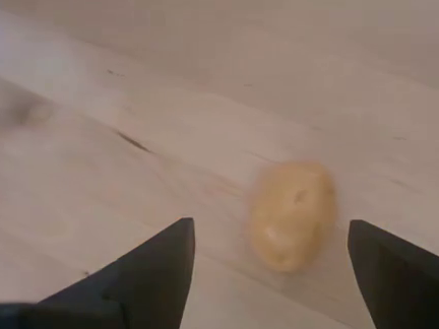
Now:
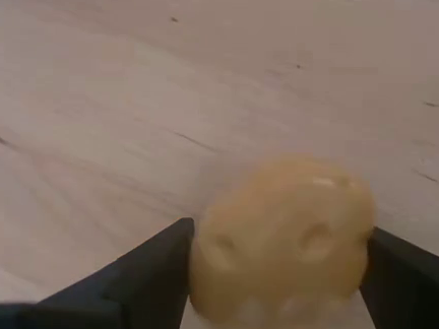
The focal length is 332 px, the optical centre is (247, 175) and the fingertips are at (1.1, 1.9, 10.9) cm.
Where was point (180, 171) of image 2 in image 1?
[247, 171]
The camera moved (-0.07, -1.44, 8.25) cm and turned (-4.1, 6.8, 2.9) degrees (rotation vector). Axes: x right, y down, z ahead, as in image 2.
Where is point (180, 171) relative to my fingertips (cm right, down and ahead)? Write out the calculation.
In image 1: (247, 171)
Lens distortion: small
Without the rotation = (247, 171) rotated by (4.1, -6.8, -2.9) degrees = (207, 148)
Parallax in x = 207 - 180 = 27 px
Pixels from centre = 207 - 247 = -40 px
Depth = (focal length · move right - pixels from centre · move ahead) / parallax = (332 · (-0.07) - (-40) · 8.25) / 27 = (-23.24 - (-330)) / 27 = 306.76 / 27 = 11.4 cm
Right of the camera = (x - centre x) · depth / focal length = (180 - 247) · 11.4 / 332 = -2.3 cm
Down from the camera = (y - centre y) · depth / focal length = (171 - 175) · 11.4 / 332 = -0.1 cm
From the fingertips = (right, down, depth) - fingertips = (-2.3, -0.1, 11.4) - (1.1, 1.9, 10.9) = (-3.4, -2.0, 0.5) cm
Between the fingers? maybe
